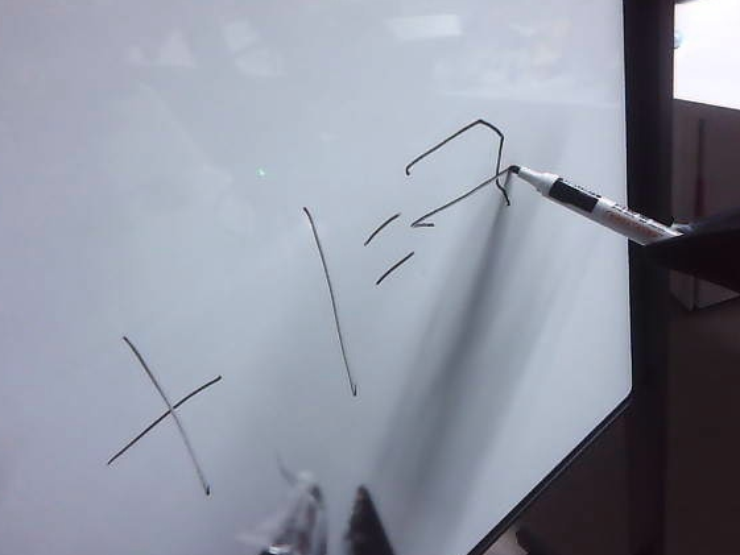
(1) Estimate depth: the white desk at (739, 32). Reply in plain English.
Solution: Maybe 40.6 inches.
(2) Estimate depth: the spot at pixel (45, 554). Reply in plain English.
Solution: Maybe 11.0 inches.
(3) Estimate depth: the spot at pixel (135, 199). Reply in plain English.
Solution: Maybe 9.8 inches.
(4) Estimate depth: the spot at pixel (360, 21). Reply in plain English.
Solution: Maybe 11.1 inches.
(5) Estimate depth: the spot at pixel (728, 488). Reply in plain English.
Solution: Maybe 45.9 inches.
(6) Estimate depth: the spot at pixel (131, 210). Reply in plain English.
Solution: Maybe 9.8 inches.
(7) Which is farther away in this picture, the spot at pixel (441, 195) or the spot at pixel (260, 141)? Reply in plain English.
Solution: I'd go with the spot at pixel (441, 195).
